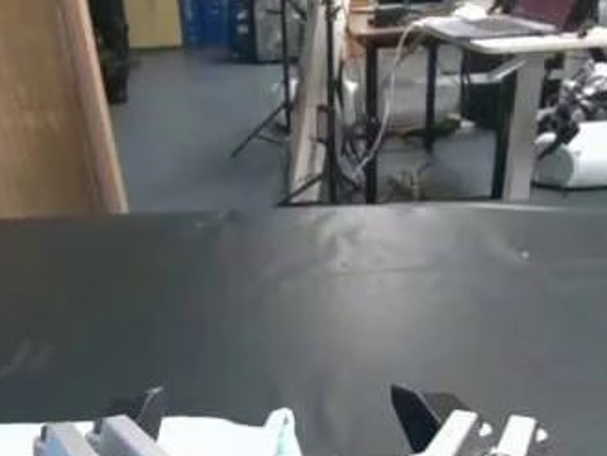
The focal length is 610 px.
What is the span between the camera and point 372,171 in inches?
89.84

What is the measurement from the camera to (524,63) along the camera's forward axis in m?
1.565

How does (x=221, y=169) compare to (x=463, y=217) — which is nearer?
(x=463, y=217)

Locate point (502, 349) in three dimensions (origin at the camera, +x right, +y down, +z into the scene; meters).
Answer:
(0.123, 0.076, 0.389)

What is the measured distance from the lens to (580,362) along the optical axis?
0.374 metres

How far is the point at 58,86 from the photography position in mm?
1890

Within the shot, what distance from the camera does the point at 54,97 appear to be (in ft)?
6.216

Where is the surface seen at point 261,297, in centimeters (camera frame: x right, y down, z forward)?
(-3.2, 5.2, 45.4)

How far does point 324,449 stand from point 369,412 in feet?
0.123

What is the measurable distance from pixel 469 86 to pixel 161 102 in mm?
2343

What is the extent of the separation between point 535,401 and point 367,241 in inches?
8.59

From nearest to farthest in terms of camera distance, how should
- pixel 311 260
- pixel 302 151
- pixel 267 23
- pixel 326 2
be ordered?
pixel 311 260 → pixel 326 2 → pixel 302 151 → pixel 267 23

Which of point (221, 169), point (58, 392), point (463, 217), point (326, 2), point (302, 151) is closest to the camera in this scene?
point (58, 392)

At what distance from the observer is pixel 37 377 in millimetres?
374

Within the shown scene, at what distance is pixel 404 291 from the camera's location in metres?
0.453

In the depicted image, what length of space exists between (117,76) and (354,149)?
10.343 ft

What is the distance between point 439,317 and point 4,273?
14.16 inches

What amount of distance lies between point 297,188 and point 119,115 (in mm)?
2418

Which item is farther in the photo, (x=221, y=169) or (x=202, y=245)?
(x=221, y=169)

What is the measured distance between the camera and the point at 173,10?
20.654ft

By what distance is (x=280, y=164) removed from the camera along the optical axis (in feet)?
10.993

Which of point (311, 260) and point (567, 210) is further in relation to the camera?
point (567, 210)

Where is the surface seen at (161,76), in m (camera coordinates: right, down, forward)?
(-1.349, -1.422, 5.738)
